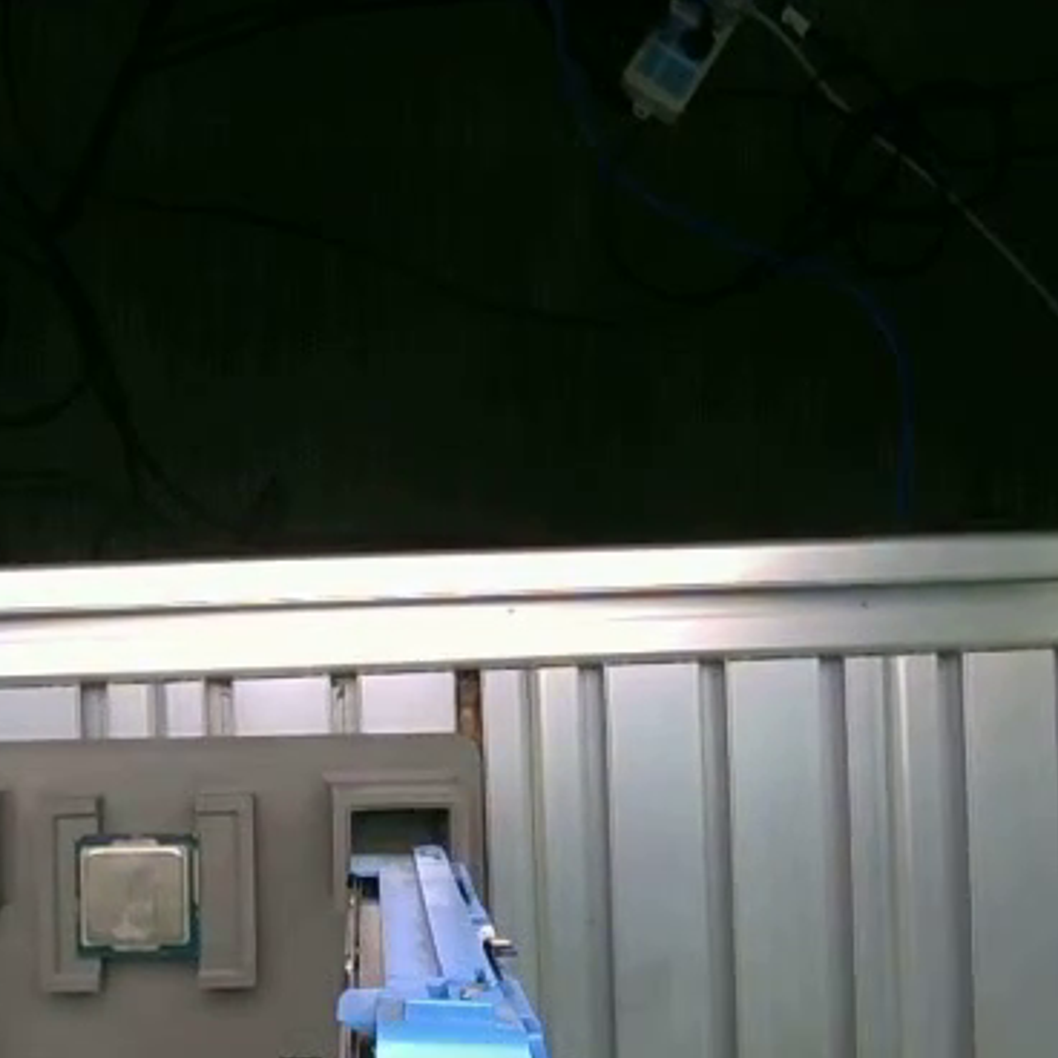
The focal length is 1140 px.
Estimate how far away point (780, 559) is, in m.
0.369
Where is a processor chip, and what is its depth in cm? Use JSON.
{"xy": [133, 881], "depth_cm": 34.2}
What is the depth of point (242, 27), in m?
1.193
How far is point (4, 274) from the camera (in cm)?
119.0
